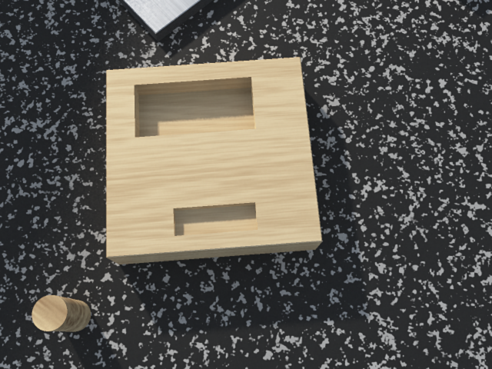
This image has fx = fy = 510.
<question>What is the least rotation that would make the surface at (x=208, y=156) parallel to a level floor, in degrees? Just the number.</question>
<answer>0</answer>
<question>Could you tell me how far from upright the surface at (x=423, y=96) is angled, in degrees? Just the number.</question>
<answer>90</answer>
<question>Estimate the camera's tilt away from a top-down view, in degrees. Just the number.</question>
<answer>16</answer>
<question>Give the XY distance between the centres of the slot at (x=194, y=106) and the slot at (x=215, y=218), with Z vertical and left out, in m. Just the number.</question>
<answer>0.07</answer>
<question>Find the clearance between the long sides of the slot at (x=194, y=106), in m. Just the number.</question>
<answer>0.04</answer>
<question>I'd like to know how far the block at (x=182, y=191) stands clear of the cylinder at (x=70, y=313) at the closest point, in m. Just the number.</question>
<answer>0.03</answer>
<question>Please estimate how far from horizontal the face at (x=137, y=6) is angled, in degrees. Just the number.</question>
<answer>1</answer>
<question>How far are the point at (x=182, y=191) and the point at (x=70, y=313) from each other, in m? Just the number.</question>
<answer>0.09</answer>
